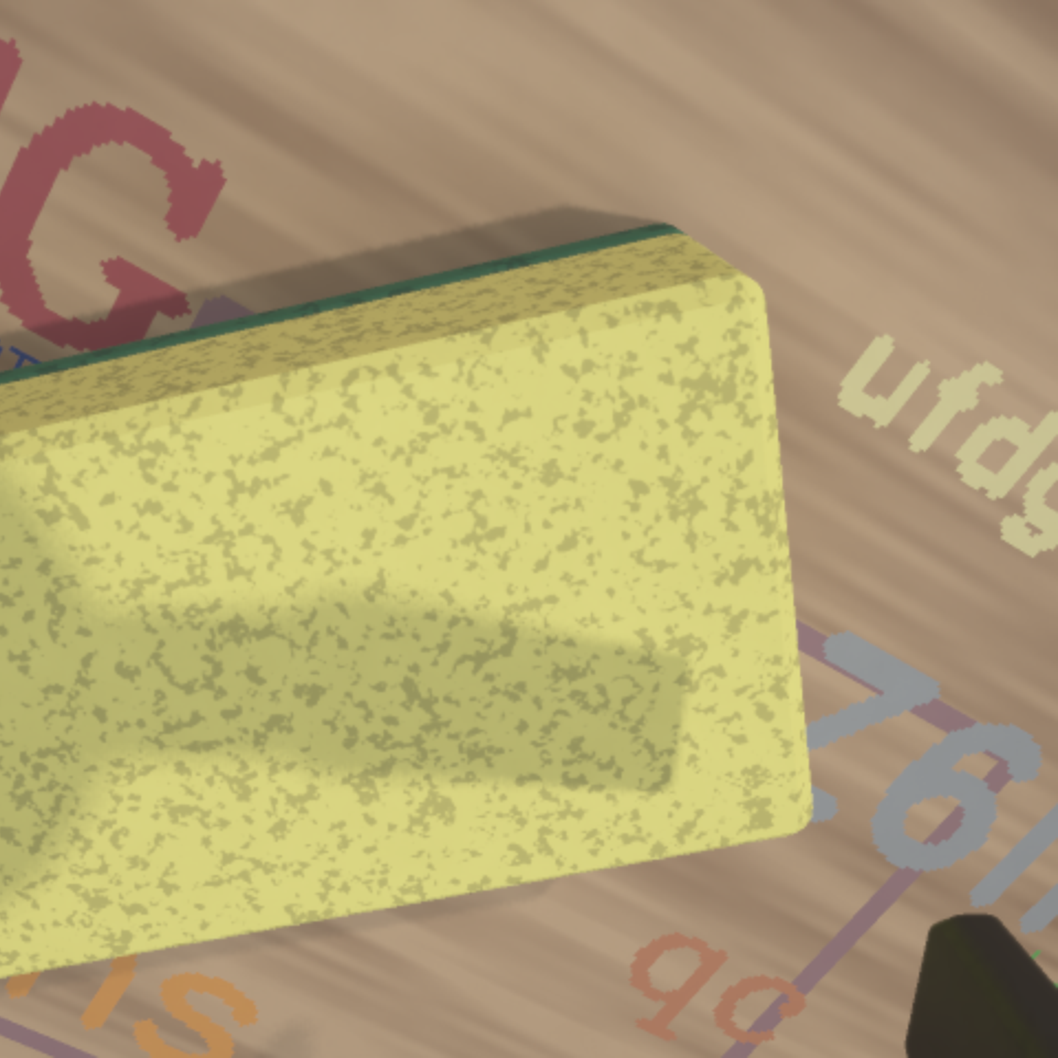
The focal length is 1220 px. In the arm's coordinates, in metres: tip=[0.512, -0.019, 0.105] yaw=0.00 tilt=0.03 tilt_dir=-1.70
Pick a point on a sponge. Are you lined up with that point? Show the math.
Sponge: at (322, 605)
Where the gripper would land: (352, 733)
Gap right in the image ≈ -0.002 m
Gap up in the image ≈ 0.015 m
Image right, in the arm's axes = (cos(yaw), sin(yaw)) = (cos(0.00), sin(0.00)) = (1.000, 0.000)
Image up, in the arm's axes = (-sin(yaw), cos(yaw)) = (0.000, 1.000)
Move = gap right × image right + gap up × image up = -0.002 × (1.000, 0.000) + 0.015 × (0.000, 1.000) = (-0.002, 0.015) m
Target = tip + move = (0.512, -0.019) + (-0.002, 0.015) = (0.510, -0.004) m
Distance to move = √((-0.002)² + 0.015²) = 0.015 m
Lined up (within 0.02 m)? 0.015 < 0.02, so yes
